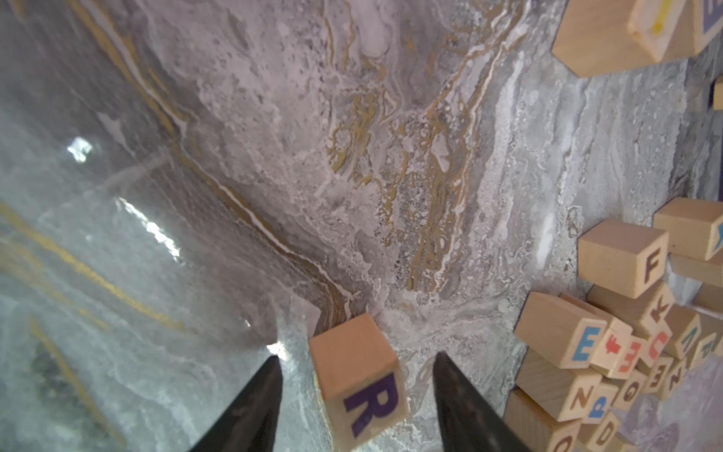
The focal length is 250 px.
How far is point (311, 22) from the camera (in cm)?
8.4
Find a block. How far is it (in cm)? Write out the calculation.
Position in the image: (355, 358)
Edges: (321, 391), (400, 369)
Size in the image = √((400 − 321)² + (391 − 369)²) = 82 px
Actual size ≈ 2.9 cm
Distance from the camera = focal length × actual size ÷ size in the image = 250 × 2.9 ÷ 82 = 8.8 cm
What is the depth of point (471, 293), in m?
0.142
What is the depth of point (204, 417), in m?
0.102
